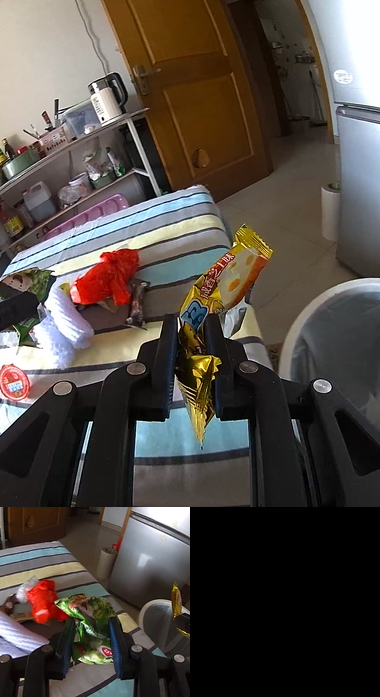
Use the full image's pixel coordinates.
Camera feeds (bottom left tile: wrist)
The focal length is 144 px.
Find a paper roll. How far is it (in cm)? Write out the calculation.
Location: (106, 562)
Endpoints: (100, 578), (110, 547)
Size in the image = √((110 - 100)² + (578 - 547)²) = 33 px
Real size ≈ 28.0 cm
Depth = focal length · real size / size in the image = 144 · 28.0 / 33 = 122.2 cm
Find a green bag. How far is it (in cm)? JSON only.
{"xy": [93, 622], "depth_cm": 11.0}
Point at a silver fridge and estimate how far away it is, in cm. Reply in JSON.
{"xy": [174, 517], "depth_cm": 60.5}
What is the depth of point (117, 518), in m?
2.397
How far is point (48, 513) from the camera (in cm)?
133.5
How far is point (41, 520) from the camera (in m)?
1.312
